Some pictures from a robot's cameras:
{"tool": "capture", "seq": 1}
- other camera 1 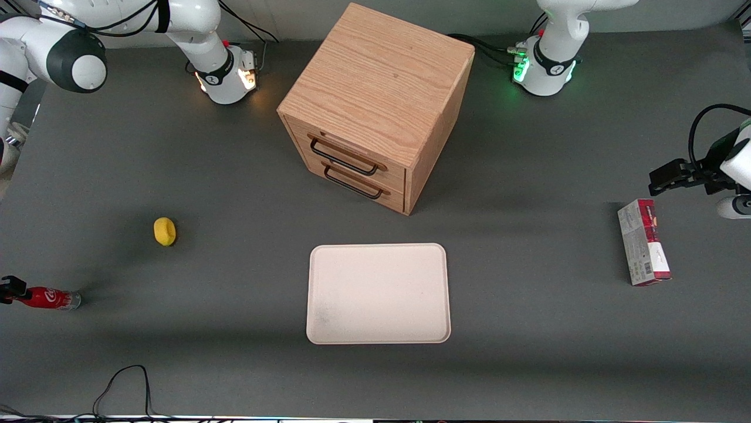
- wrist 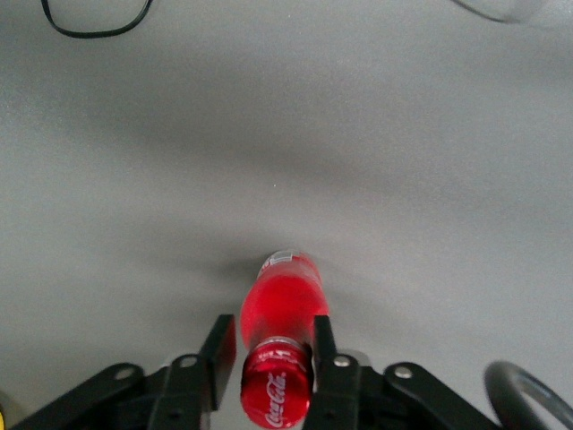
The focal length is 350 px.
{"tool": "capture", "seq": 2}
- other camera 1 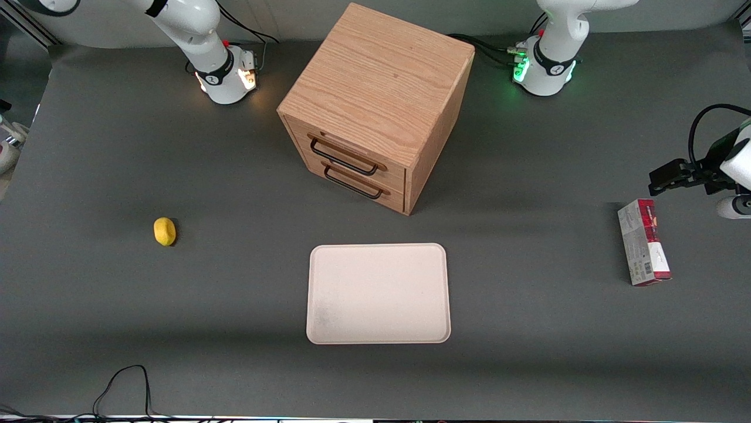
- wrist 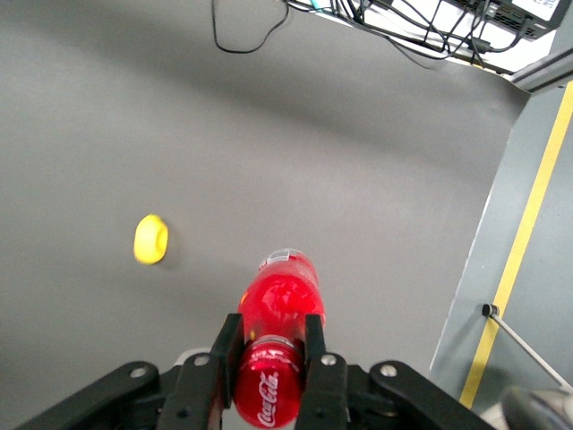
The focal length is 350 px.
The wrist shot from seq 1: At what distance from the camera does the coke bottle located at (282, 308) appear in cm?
16.6 centimetres
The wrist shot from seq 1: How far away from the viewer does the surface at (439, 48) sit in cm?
29.8 centimetres
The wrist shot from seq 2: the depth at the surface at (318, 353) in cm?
11.4 centimetres
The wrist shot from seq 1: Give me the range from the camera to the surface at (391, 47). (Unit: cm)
29.8 centimetres
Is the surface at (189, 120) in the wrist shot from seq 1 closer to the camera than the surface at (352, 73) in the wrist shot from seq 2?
Yes
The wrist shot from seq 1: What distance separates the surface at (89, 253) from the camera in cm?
30.3 centimetres
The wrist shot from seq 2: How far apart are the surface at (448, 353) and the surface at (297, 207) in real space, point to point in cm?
115.6 centimetres
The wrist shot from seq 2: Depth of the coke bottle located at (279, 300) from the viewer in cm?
17.2 centimetres
